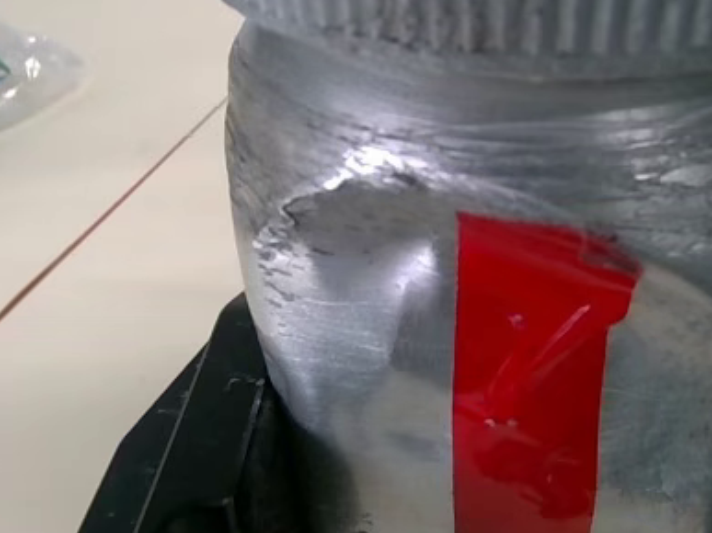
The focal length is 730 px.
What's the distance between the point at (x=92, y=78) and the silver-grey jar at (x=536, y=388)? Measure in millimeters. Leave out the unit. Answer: 442
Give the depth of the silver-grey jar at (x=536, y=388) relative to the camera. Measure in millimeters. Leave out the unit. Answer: 55
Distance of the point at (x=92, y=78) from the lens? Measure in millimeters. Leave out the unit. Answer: 443
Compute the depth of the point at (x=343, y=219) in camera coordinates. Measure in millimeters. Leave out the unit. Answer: 56
